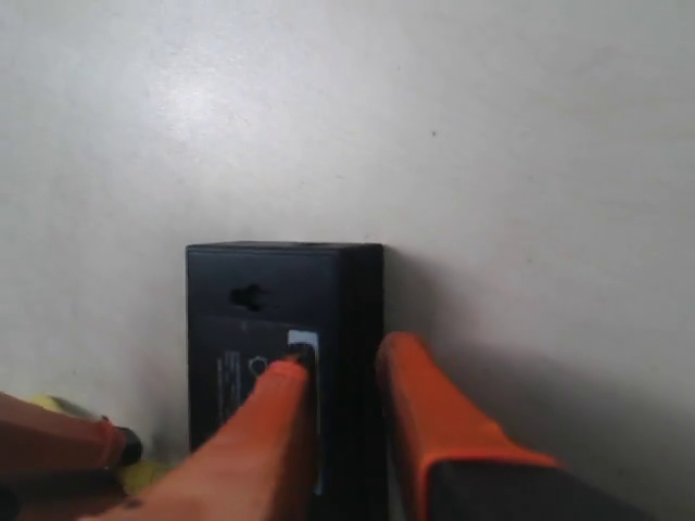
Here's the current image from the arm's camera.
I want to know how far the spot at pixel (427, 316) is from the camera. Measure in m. around 0.145 metres
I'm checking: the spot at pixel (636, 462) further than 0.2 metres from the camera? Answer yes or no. no
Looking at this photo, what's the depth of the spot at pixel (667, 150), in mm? around 115 millimetres
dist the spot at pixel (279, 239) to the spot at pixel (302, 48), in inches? around 2.3 inches
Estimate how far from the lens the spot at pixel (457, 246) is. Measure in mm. around 140 millimetres
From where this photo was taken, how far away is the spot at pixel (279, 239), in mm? around 170 millimetres
